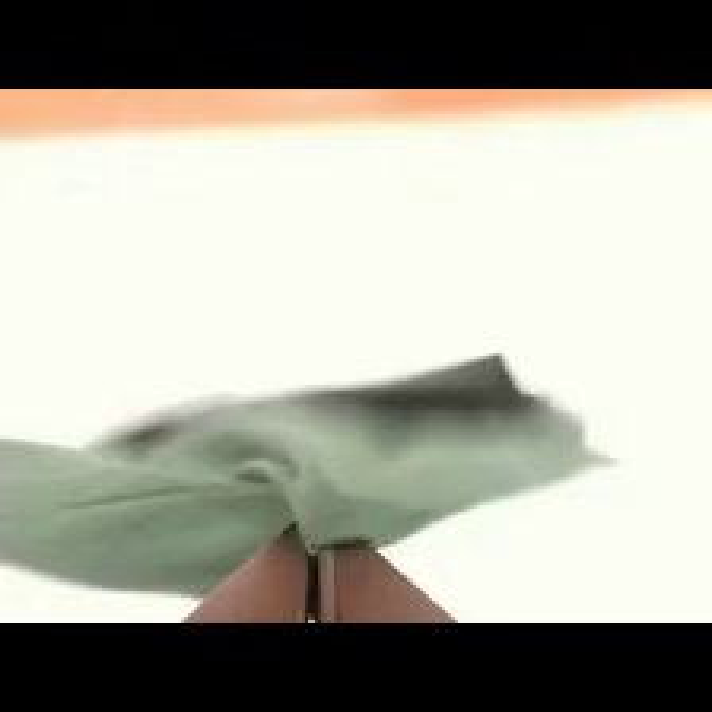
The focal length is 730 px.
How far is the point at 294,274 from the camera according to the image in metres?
0.556

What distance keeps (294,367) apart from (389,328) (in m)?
0.074

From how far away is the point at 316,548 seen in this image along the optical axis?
0.175 m

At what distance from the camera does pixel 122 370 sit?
0.554 meters

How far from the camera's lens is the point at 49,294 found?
1.951 feet

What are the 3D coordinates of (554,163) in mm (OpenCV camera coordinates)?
(177, -168, 528)

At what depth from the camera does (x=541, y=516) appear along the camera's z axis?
45.3 centimetres

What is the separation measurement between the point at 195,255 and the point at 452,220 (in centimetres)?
20.3

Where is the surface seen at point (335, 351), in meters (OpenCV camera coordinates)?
(0.019, -0.033, 0.525)

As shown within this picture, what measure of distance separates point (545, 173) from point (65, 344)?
384mm

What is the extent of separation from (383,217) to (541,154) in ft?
0.405

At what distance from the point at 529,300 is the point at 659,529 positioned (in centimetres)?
16.9

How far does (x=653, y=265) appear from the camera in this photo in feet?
1.580

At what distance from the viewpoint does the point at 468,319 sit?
507 mm

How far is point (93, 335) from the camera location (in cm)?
57.2

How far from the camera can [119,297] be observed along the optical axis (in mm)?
582

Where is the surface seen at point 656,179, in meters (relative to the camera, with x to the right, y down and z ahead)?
(0.236, -0.148, 0.498)

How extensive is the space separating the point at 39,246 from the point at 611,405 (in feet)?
1.518
